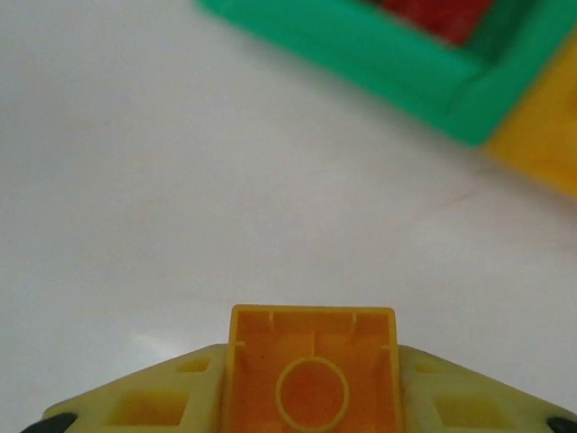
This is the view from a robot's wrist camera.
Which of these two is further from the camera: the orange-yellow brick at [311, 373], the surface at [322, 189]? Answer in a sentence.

Between the orange-yellow brick at [311, 373] and the surface at [322, 189], the object deeper in the scene is the surface at [322, 189].

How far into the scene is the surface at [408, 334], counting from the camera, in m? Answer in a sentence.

Measured from the camera, the surface at [408, 334] is 0.187 m away.

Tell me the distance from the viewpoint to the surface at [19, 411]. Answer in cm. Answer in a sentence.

The surface at [19, 411] is at a depth of 22.3 cm.

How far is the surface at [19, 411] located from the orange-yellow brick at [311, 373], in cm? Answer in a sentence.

The direct distance between the surface at [19, 411] and the orange-yellow brick at [311, 373] works out to 21.4 cm.

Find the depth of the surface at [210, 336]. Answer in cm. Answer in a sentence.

Along the camera's viewing axis, the surface at [210, 336] is 20.3 cm out.

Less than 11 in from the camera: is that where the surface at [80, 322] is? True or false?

true

